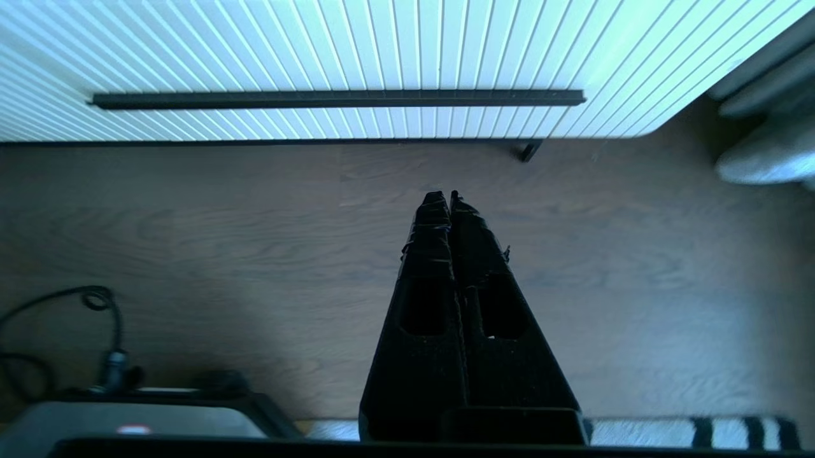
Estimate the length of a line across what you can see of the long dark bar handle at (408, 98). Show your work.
Real size ≈ 59.2 cm
Edges: (90, 102), (584, 97)
Size in pixels = √((584 − 90)² + (102 − 97)²) = 494 px
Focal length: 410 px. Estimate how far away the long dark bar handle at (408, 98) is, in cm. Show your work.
Distance = focal length × real size / size in pixels = 410 × 59.2 / 494 = 49.1 cm
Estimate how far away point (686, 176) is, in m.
0.718
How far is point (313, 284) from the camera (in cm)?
72.0
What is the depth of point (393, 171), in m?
0.750
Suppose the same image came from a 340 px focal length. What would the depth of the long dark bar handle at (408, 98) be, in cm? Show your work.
Distance = focal length × real size / size in pixels = 340 × 59.2 / 494 = 40.7 cm
